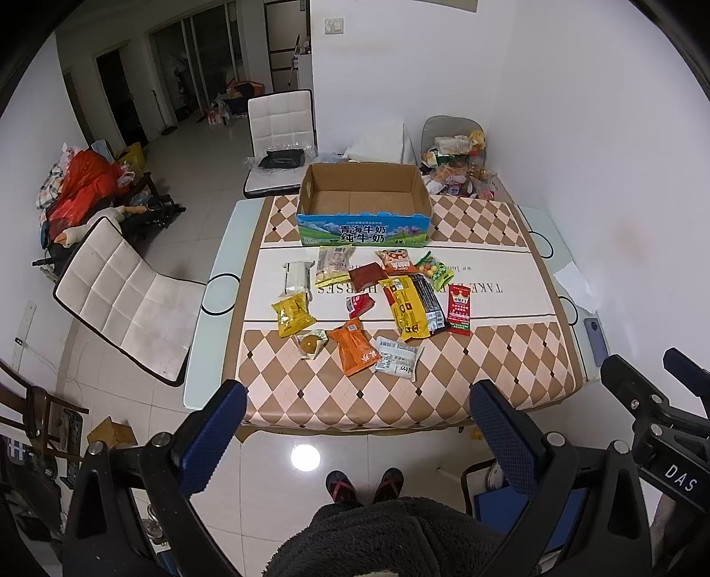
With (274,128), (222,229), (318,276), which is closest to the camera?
(318,276)

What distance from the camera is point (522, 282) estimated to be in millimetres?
652

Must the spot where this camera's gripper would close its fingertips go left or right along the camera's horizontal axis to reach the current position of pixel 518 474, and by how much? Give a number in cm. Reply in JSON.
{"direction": "right", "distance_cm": 5.3}

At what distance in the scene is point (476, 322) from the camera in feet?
1.936

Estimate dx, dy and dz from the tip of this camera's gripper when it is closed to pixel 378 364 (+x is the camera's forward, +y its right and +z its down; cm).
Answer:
(39.7, 4.1, 8.9)

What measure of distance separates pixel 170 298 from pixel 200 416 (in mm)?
1123

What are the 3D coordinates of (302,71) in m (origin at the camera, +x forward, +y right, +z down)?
(1.818, -0.511, -2.133)

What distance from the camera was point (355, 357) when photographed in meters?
0.532

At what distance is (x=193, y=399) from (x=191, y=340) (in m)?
0.460

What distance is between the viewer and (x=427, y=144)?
127.2 cm

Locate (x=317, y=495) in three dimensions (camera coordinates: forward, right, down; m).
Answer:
(0.930, -0.173, 0.817)

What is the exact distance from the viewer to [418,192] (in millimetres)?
726

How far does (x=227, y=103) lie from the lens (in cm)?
268.5

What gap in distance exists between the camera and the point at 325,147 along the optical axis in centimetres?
134.7

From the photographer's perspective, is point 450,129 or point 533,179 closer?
point 533,179

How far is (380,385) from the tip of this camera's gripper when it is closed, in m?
0.409

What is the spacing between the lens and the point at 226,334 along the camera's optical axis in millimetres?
565

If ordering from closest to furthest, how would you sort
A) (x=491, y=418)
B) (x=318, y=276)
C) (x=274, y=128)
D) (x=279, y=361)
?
(x=491, y=418) → (x=279, y=361) → (x=318, y=276) → (x=274, y=128)

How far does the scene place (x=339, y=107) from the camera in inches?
45.10

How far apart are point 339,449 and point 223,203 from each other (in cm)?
190.3

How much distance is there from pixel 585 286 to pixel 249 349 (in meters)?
0.980

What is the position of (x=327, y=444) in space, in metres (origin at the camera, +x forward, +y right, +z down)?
(1.051, -0.130, 0.615)

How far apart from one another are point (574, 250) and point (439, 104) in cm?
99.0

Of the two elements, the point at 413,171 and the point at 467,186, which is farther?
the point at 467,186

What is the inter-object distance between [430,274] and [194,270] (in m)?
1.506

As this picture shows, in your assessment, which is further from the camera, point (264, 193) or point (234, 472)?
point (264, 193)

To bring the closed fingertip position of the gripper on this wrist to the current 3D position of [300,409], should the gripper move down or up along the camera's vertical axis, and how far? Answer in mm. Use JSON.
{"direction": "down", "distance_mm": 173}
